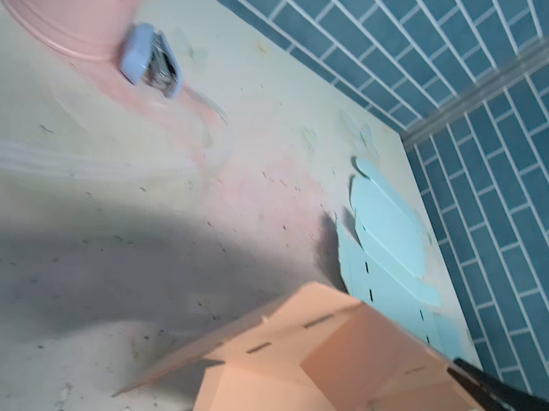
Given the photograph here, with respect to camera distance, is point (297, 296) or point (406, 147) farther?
point (406, 147)

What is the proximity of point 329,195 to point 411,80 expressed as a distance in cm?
41.1

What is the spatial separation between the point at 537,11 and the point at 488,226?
378 millimetres

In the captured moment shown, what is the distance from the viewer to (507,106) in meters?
0.78

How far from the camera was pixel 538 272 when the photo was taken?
669 mm

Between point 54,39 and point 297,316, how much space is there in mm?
273

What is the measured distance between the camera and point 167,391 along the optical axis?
223 mm

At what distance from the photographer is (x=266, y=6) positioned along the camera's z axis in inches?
21.97

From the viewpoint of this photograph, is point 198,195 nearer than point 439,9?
Yes

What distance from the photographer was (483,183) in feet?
2.56

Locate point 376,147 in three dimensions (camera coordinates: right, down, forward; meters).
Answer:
(0.203, -0.103, 0.714)

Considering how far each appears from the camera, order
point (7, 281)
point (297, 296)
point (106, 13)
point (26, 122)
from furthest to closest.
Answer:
point (106, 13)
point (26, 122)
point (7, 281)
point (297, 296)

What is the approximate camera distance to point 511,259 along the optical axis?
708 mm

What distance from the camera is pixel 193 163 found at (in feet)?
1.10

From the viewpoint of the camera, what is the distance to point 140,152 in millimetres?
300

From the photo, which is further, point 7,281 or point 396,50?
point 396,50

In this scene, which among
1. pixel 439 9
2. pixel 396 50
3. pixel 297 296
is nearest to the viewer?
pixel 297 296

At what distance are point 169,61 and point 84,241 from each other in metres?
0.18

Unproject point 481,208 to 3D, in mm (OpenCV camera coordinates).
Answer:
(459, 12, 770)

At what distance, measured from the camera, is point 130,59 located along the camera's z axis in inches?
12.24

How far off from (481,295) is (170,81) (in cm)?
73.4

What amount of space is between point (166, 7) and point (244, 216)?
0.786 feet

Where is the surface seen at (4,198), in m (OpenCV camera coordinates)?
(-0.164, -0.003, 0.214)
